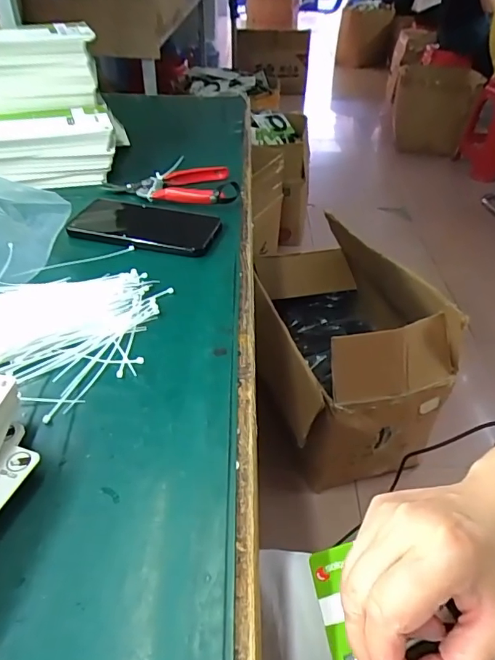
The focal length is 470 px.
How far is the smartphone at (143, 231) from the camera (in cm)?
51.8
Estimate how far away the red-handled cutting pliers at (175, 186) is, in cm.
59.5
